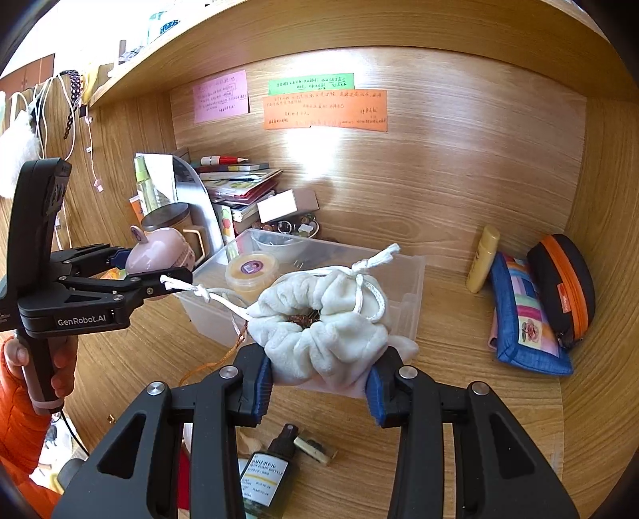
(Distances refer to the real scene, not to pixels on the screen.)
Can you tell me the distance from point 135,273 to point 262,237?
0.731 ft

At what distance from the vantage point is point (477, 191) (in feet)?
0.949

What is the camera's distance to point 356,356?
77mm

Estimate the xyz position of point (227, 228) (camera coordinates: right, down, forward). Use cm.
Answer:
(-14.2, -5.9, 37.9)

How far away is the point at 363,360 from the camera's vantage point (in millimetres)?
78

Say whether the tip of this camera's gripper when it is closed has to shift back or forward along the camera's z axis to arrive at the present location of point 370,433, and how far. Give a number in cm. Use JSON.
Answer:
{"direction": "forward", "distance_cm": 5.6}

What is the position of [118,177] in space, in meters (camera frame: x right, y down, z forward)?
(-0.396, -0.176, 0.356)

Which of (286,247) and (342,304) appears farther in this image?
(286,247)

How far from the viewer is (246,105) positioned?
1.171 ft

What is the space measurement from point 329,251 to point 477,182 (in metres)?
0.238

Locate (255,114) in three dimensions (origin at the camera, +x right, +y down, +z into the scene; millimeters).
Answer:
(-104, -263, 365)

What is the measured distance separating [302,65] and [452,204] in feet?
1.020

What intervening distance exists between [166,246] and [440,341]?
11.94 inches

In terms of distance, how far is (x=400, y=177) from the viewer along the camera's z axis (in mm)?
334

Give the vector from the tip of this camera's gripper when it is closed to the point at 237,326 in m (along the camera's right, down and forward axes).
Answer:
(-0.074, 0.021, 0.089)

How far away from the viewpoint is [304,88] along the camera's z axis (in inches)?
12.08

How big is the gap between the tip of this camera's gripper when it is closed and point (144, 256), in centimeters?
14.0

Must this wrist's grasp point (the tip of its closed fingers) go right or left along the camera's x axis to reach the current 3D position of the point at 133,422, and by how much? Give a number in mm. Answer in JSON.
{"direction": "left", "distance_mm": 54}

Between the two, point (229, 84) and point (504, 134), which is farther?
point (229, 84)

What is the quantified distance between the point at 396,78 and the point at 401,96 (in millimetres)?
27

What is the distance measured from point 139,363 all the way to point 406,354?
31.7 cm

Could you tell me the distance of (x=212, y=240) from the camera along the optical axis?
399 millimetres

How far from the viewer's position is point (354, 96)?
0.954ft

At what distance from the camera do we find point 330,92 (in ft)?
0.977

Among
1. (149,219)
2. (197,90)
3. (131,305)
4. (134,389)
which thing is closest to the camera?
(131,305)

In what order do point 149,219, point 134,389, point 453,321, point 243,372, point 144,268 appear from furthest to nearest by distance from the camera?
point 149,219, point 453,321, point 134,389, point 144,268, point 243,372

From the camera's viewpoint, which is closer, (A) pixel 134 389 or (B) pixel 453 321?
(A) pixel 134 389
